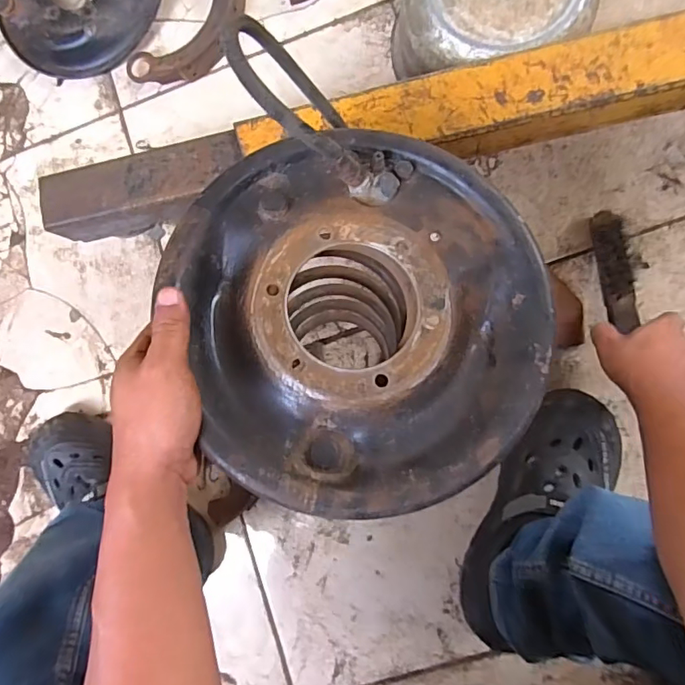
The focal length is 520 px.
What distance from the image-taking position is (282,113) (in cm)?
31.7

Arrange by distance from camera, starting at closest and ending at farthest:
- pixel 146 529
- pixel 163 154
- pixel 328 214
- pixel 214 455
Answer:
pixel 146 529 < pixel 214 455 < pixel 328 214 < pixel 163 154

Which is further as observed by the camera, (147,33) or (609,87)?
(147,33)

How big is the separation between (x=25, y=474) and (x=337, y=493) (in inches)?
22.85

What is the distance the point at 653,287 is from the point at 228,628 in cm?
66.2

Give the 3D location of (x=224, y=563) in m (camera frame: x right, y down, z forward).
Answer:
(-0.151, 0.277, 0.683)

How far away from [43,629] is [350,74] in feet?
2.179

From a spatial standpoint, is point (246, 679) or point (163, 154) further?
point (246, 679)

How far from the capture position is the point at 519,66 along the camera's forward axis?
1.589 ft

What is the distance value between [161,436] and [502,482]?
43.1 centimetres

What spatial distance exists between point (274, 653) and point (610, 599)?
0.418 meters

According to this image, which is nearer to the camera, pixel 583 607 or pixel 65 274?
pixel 583 607

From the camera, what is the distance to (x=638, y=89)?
478 mm

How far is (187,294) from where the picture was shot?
36.6 cm

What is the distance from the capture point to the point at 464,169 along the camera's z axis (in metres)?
0.379

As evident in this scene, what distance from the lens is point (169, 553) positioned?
0.303 metres

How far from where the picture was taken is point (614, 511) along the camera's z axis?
0.494 m

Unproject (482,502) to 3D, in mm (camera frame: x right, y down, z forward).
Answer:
(166, 188, 656)

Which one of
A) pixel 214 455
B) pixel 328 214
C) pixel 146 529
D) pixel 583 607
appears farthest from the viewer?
pixel 583 607

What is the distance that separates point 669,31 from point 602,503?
0.435 metres

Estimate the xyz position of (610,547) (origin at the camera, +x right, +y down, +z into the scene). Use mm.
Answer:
(214, 163, 450)

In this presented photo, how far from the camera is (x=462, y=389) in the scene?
0.369 m

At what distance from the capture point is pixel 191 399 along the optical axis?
0.322m
